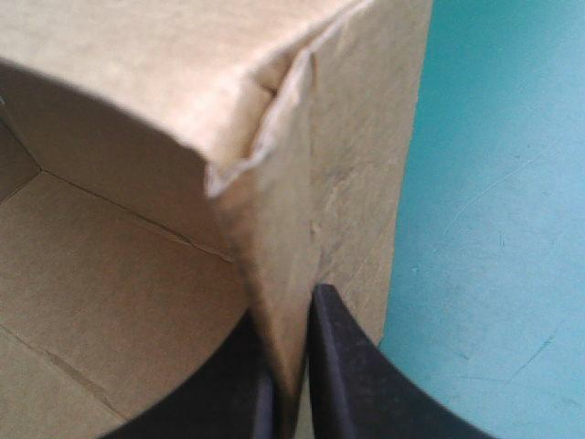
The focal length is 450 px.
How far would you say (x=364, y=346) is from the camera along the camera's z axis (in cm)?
8.8

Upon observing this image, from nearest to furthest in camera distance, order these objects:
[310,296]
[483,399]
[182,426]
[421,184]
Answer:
[182,426] → [310,296] → [483,399] → [421,184]

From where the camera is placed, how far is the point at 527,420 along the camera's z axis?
0.633ft

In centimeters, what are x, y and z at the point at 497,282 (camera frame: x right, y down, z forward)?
(10.2, 4.2, 22.6)

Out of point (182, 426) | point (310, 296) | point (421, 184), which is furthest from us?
point (421, 184)

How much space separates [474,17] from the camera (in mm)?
319

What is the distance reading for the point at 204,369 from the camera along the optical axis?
79 mm

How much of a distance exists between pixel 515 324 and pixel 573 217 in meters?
0.07

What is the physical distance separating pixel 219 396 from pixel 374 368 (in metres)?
0.03

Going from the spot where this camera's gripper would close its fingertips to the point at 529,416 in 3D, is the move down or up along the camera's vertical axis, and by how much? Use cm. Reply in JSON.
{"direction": "down", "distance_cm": 6.1}

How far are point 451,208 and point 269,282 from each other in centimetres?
20.1

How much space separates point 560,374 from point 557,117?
5.61 inches

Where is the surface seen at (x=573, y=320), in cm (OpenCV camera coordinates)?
(12.8, 5.6, 20.8)

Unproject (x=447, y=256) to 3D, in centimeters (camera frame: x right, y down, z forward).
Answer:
(8.2, 3.1, 23.9)

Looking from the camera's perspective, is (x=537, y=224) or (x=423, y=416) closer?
(x=423, y=416)

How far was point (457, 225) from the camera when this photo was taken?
24.7 centimetres

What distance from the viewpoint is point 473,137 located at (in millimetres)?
272

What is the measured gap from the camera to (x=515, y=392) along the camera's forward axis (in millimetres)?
199

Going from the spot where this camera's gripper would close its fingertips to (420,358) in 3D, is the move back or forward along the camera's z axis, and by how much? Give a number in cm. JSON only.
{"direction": "forward", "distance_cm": 9.5}

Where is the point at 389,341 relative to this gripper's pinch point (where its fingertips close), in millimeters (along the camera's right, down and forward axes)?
(48, 39, 104)

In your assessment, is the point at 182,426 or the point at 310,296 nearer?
the point at 182,426

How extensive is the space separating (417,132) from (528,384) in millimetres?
153

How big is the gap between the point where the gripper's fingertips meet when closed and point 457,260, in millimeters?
143

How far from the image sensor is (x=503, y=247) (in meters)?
0.23

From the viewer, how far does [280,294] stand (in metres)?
0.08

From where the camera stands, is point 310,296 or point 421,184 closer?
point 310,296

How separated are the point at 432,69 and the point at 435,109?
0.04 meters
